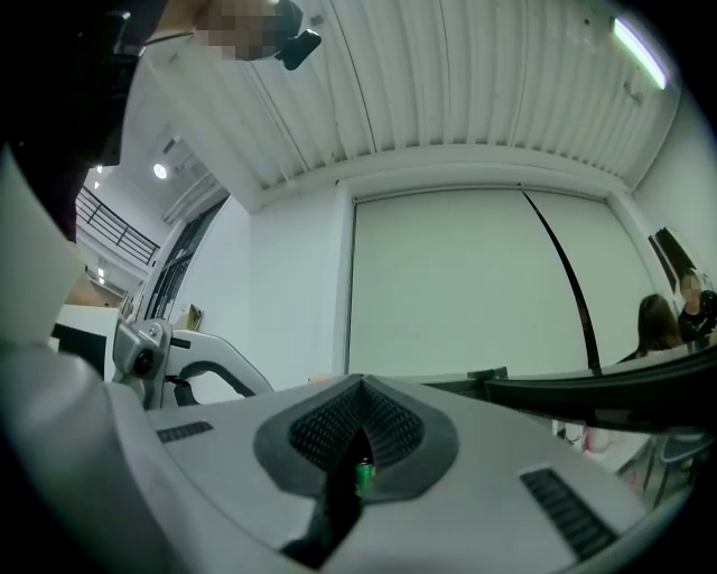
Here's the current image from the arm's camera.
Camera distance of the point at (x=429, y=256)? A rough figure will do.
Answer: I'd say 1.12 m.
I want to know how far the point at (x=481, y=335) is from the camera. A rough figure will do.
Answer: Estimated at 0.84 m.
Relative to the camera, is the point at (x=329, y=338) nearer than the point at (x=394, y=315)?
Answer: yep
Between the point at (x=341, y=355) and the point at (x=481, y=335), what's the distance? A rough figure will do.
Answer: I get 0.82 m.
